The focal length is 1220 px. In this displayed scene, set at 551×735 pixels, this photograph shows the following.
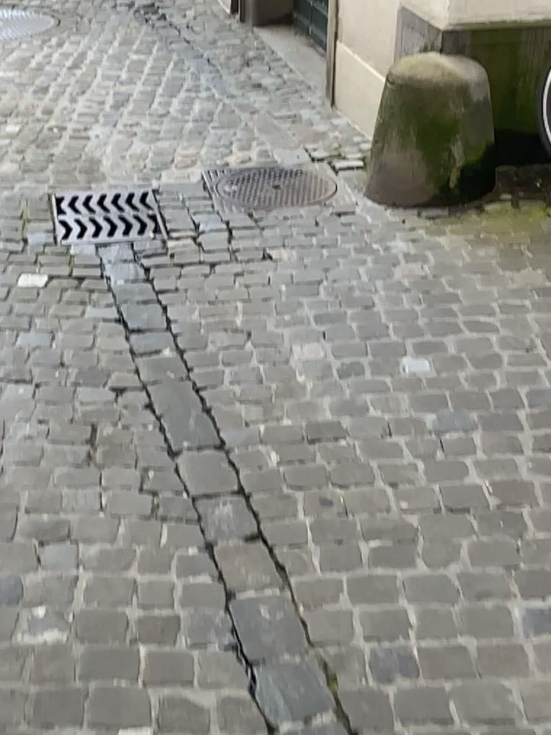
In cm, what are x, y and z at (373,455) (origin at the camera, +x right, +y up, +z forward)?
(23, -20, 287)

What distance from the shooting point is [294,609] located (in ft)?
7.84

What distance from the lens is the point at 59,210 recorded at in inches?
171

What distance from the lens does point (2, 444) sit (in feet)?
9.46

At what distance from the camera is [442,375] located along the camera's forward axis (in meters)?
3.19

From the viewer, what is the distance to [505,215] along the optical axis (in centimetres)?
419

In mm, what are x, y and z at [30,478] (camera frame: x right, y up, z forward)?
(-549, -248, 2759)

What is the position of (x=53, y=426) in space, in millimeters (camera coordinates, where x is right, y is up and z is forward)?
(-539, -144, 2974)

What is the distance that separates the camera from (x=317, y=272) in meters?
3.83

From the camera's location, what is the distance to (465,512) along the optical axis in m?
2.65

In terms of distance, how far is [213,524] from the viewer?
264 centimetres

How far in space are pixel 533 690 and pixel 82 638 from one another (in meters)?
0.80

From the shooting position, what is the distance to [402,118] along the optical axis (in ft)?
13.9
